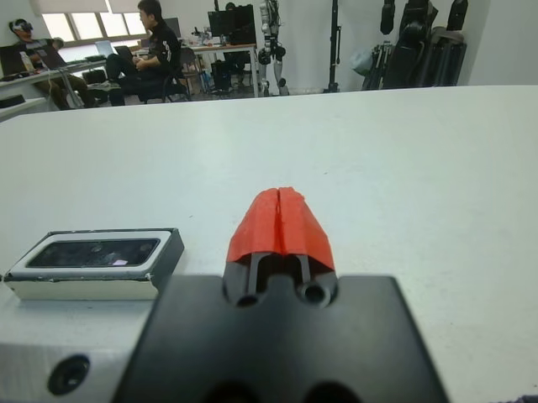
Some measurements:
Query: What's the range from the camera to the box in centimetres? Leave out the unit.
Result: 15.5
